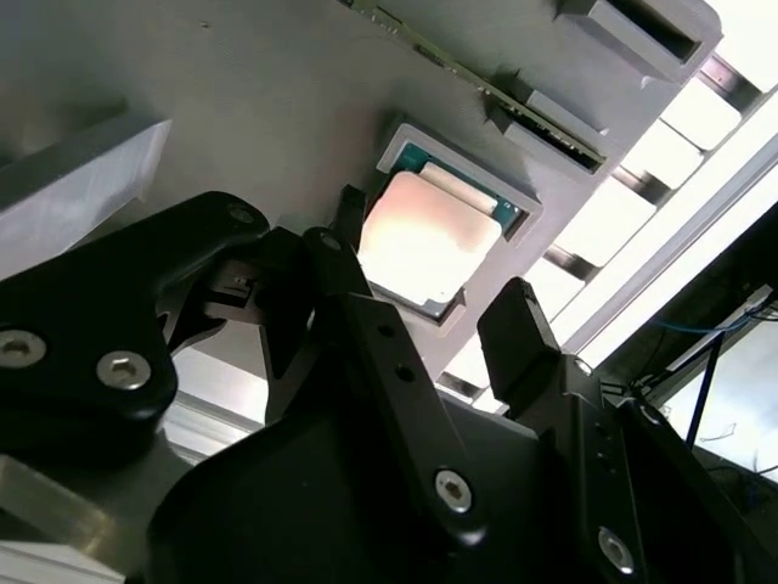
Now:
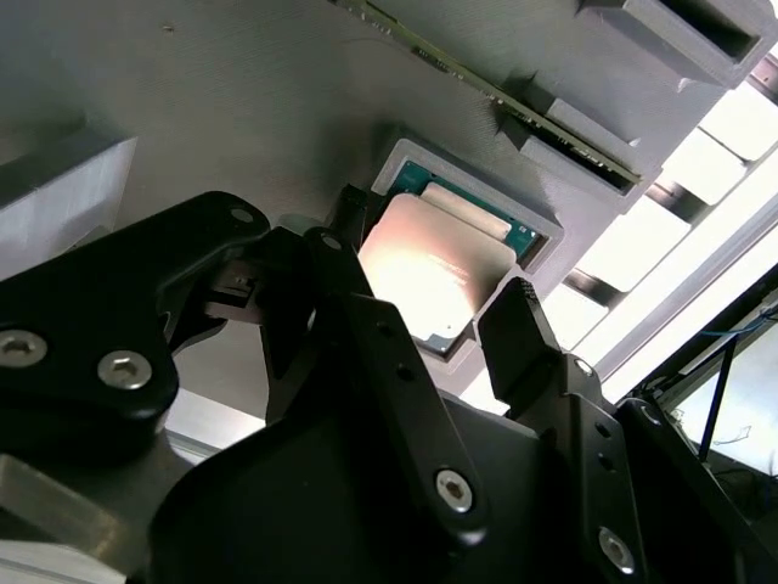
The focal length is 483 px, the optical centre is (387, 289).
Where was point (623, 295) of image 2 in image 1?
[597, 269]
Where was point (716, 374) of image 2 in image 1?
[702, 371]
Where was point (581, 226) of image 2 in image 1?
[558, 204]
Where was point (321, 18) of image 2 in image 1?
[336, 19]
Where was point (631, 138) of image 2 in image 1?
[601, 127]
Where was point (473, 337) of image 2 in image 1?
[463, 304]
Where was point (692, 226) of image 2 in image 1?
[657, 208]
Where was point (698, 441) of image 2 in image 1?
[683, 437]
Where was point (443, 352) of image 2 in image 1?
[436, 316]
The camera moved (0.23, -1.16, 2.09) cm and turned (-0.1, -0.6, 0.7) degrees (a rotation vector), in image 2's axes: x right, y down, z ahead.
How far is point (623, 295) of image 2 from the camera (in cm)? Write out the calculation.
Match in image 1: (597, 269)
Lens distortion: small
Without the rotation = (597, 269) rotated by (0.1, 0.6, -0.7) degrees = (603, 265)
Parallax in y = 265 - 295 = -30 px
Pixels from centre = 265 - 289 = -24 px
Depth = (focal length · move down - pixels from centre · move ahead) / parallax = (483 · (-1.16) - (-24) · 2.09) / (-30) = (-560.28 - (-50.16)) / (-30) = -510.12 / (-30) = 17.0 cm
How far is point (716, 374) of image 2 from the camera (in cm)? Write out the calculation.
Match in image 1: (702, 371)
Lens distortion: small
Without the rotation = (702, 371) rotated by (0.1, 0.6, -0.7) degrees = (710, 367)
Parallax in y = 367 - 374 = -7 px, too small to triangulate
Depth ≈ 110.6 cm
